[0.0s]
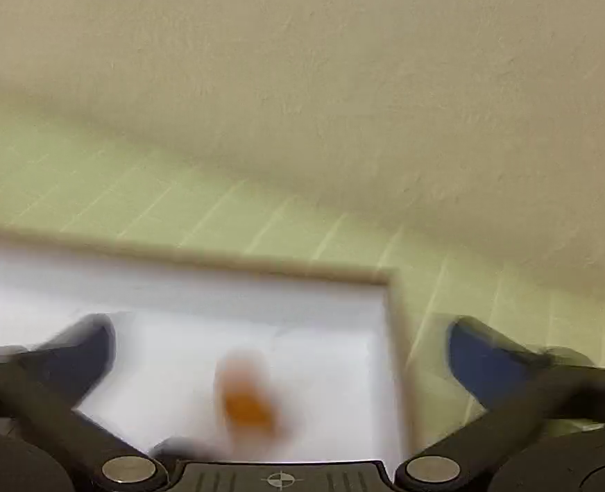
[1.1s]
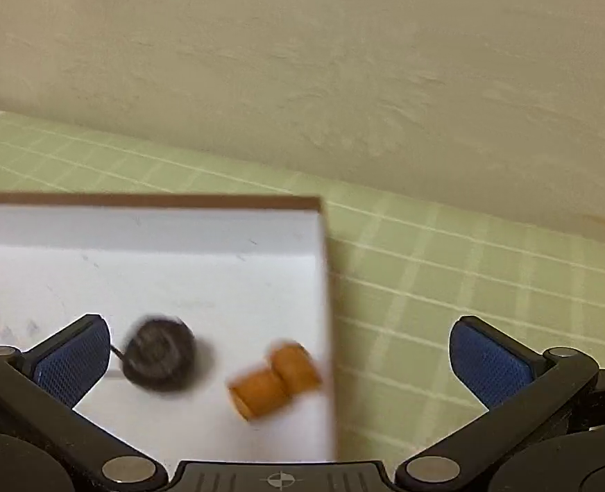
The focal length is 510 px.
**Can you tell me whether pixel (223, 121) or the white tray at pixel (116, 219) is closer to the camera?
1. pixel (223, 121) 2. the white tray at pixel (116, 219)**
2

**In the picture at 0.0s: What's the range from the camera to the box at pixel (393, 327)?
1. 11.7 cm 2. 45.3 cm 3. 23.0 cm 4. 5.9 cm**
3

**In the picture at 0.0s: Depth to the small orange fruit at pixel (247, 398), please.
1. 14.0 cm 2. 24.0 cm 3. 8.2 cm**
2

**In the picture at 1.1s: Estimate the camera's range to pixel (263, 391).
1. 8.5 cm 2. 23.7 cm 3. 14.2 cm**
2

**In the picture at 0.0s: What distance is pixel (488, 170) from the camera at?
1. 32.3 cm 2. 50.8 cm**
1

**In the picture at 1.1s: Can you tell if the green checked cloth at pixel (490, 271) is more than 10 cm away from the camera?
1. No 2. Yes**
2

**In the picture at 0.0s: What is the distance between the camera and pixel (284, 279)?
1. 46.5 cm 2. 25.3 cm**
2

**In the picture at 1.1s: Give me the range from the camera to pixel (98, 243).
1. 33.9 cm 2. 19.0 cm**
1

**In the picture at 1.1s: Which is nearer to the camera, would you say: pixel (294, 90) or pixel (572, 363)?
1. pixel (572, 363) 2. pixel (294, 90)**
1

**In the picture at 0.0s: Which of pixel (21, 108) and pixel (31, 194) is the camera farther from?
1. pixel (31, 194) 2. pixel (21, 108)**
2

